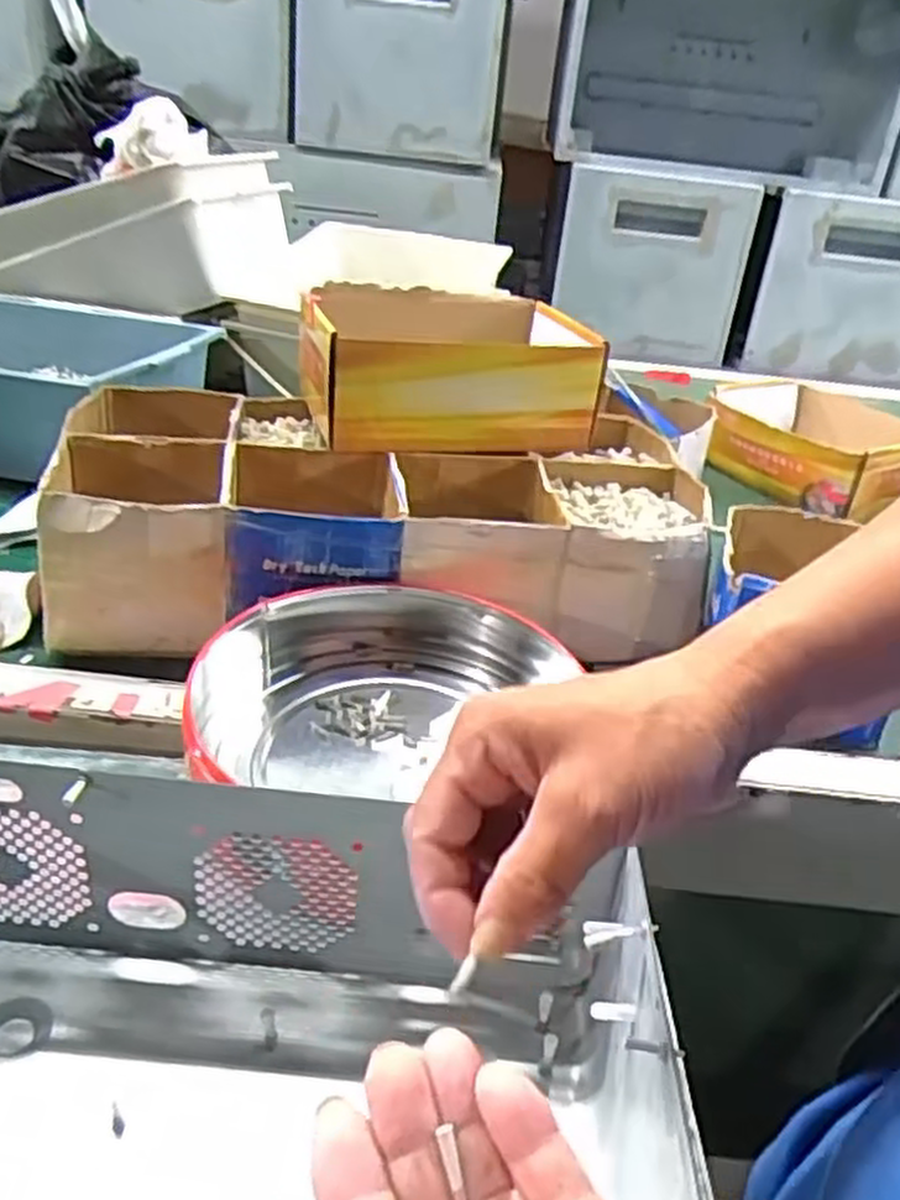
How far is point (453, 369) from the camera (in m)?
0.76
